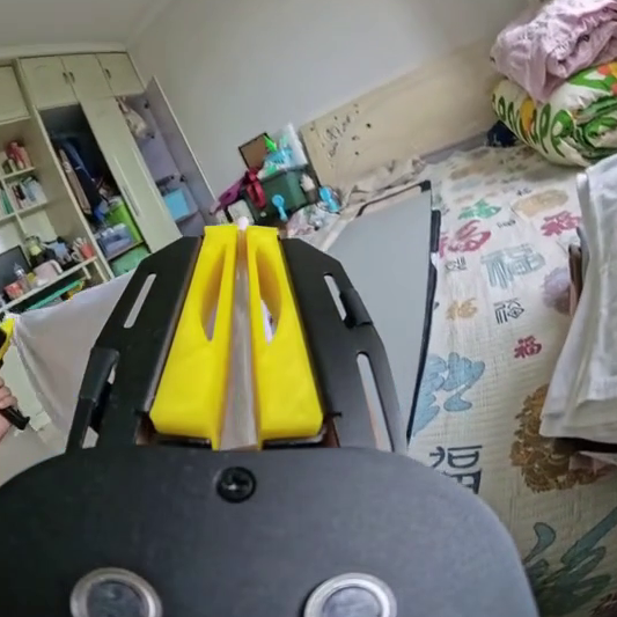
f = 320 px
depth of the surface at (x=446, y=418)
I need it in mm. 551mm
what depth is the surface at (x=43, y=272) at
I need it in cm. 219.9cm
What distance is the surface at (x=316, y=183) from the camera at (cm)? 282.5cm
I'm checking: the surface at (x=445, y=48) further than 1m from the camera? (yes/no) yes
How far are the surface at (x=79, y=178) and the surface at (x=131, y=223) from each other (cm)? 72.0cm
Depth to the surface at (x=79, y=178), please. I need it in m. 2.413m
